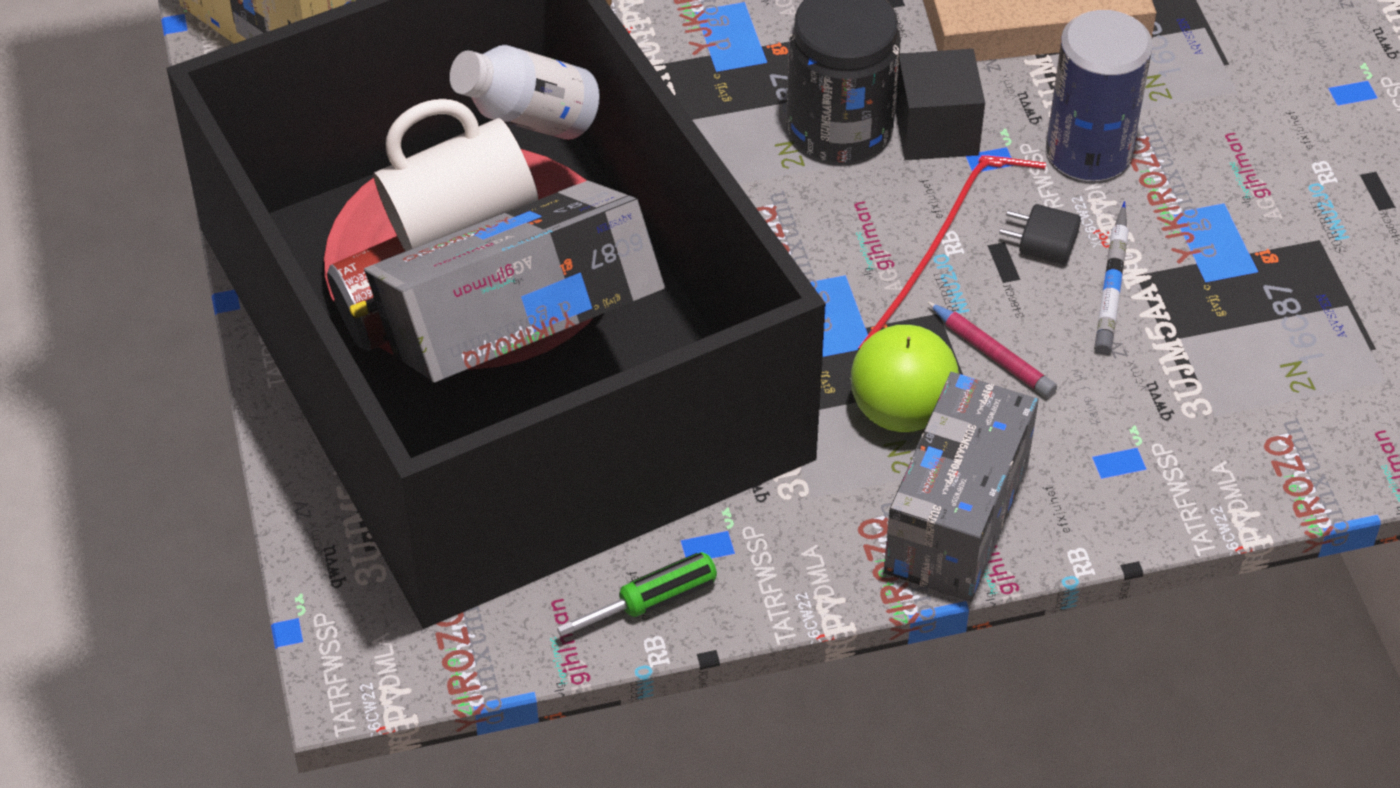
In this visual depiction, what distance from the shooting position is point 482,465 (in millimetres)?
1713

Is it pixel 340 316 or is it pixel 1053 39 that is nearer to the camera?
pixel 340 316

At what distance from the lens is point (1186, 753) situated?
264.4cm

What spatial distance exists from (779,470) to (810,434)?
0.117ft

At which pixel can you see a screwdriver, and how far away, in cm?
(654, 590), 180.8 cm

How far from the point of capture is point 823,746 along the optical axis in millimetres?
2648

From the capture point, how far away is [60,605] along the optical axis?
2.747 m

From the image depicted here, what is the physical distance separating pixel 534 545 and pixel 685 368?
0.545ft

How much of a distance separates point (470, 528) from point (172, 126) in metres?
1.524

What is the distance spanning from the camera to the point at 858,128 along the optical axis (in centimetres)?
204.1

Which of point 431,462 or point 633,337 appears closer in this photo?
point 431,462

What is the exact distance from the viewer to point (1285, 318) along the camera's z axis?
1981 mm

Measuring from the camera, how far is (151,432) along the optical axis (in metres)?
2.882

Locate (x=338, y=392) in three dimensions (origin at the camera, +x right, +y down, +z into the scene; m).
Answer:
(-0.234, -0.001, 1.767)

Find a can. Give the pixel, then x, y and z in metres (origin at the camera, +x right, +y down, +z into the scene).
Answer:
(1098,94), at (0.290, -0.218, 1.986)

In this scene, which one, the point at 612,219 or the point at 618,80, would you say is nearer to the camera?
the point at 612,219

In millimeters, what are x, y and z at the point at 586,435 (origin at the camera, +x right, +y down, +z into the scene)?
(-72, 26, 1744)

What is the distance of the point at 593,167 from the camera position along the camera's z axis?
2.068 metres

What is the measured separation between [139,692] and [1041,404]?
1.129 metres
